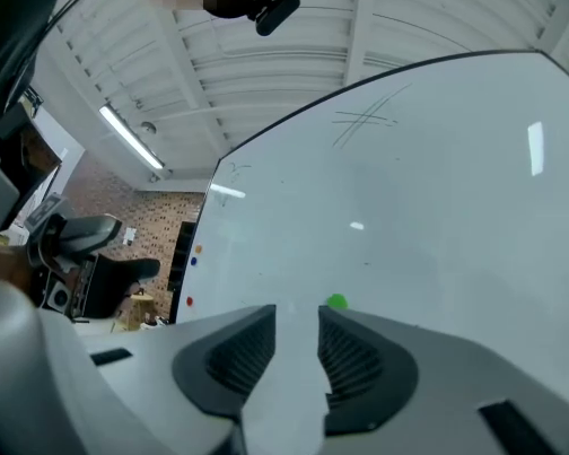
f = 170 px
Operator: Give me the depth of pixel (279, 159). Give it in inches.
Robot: About 16.4 in from the camera.
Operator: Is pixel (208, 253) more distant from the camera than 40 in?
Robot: no
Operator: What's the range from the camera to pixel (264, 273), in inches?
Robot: Around 12.5 in.
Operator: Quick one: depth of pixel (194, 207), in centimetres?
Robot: Approximately 262.2 cm.
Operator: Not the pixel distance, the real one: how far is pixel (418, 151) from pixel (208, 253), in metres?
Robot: Around 0.553 m, point to point.
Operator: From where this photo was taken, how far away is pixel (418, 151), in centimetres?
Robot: I'd say 20.3 cm.
